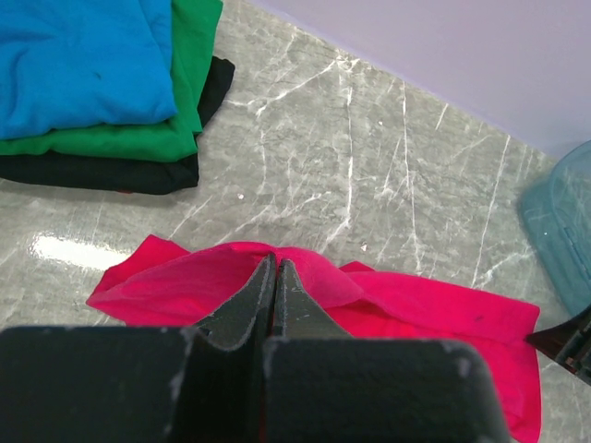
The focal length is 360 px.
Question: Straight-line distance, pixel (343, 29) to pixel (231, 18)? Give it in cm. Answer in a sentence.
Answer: A string stretched from pixel (343, 29) to pixel (231, 18) would measure 15.8 cm.

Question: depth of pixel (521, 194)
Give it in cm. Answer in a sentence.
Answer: Along the camera's viewing axis, pixel (521, 194) is 63.4 cm out.

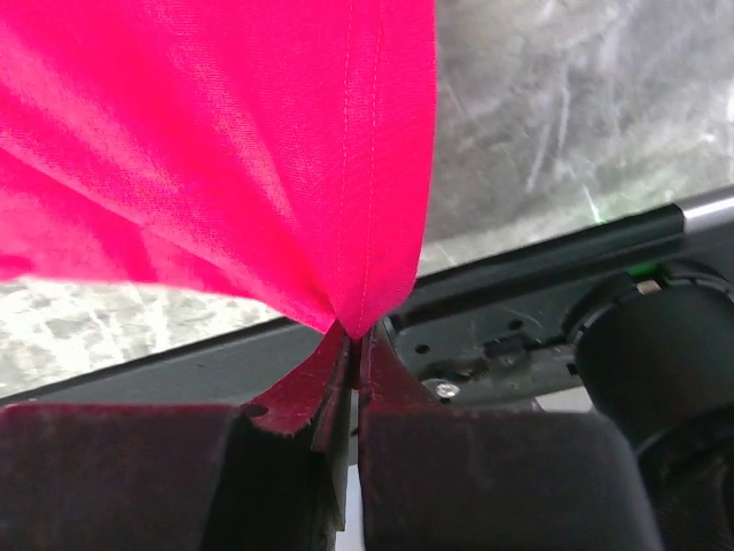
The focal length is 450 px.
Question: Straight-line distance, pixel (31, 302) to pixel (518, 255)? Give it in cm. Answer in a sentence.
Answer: A string stretched from pixel (31, 302) to pixel (518, 255) would measure 19.9 cm.

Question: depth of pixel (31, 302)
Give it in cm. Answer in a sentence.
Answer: Along the camera's viewing axis, pixel (31, 302) is 18.3 cm out.

